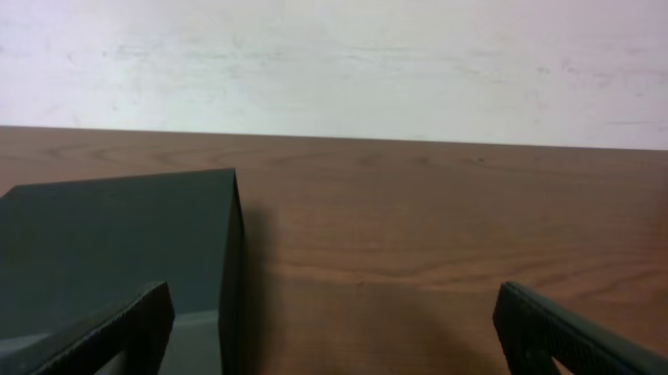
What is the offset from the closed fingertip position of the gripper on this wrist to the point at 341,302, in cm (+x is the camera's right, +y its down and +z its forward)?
(1.0, 6.9, 20.6)

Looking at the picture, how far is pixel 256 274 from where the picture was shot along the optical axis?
32.9cm

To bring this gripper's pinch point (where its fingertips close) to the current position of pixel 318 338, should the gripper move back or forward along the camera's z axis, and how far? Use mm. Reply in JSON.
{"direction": "forward", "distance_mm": 175}

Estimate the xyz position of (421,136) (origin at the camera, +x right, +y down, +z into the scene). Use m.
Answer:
(0.160, -0.087, 0.600)

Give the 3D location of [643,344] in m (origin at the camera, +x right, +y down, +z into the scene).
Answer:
(0.248, 0.126, 0.267)

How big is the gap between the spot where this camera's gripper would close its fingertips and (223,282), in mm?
147

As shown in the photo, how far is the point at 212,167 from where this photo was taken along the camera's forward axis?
514mm

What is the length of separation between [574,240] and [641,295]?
7.8 cm

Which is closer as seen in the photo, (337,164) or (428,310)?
(428,310)

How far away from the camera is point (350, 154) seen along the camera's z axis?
553 mm

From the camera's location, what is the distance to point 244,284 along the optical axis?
0.318m

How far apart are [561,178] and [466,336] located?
1.140 ft

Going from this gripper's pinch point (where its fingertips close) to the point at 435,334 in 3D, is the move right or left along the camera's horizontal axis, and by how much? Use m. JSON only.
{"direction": "right", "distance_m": 0.085}

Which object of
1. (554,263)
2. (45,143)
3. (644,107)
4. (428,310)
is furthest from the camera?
(45,143)

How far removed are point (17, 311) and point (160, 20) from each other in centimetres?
49.7

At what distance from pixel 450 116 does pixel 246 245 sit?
0.408m

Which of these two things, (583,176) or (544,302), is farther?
(583,176)

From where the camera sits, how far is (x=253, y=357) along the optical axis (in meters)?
0.256

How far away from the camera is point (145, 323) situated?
0.083 metres

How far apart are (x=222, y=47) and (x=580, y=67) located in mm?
571

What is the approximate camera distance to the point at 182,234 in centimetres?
25.3

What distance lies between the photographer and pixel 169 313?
0.095 meters

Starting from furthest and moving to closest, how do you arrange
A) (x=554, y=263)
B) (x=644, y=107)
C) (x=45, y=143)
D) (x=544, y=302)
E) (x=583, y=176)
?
1. (x=45, y=143)
2. (x=644, y=107)
3. (x=583, y=176)
4. (x=554, y=263)
5. (x=544, y=302)

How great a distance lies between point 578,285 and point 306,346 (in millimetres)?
261

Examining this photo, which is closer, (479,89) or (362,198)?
(362,198)

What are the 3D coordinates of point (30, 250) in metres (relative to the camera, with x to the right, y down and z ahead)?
(-0.212, 0.046, 0.236)

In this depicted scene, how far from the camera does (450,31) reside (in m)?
0.513
